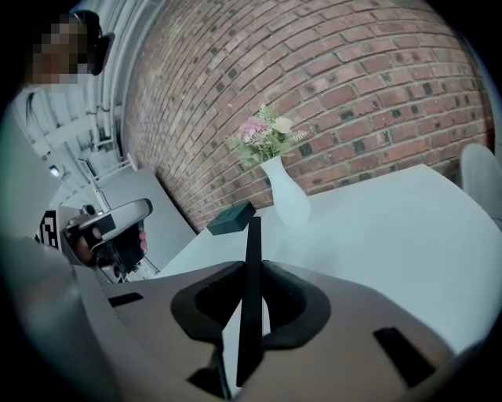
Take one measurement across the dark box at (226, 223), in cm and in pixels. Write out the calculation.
Actual size ≈ 27.6 cm
Edge pixels: (209, 231), (255, 210)
Apparent size = √((255 − 209)² + (231 − 210)²) = 51 px
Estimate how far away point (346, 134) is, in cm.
30.5
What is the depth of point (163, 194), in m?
1.019
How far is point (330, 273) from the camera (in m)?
0.178
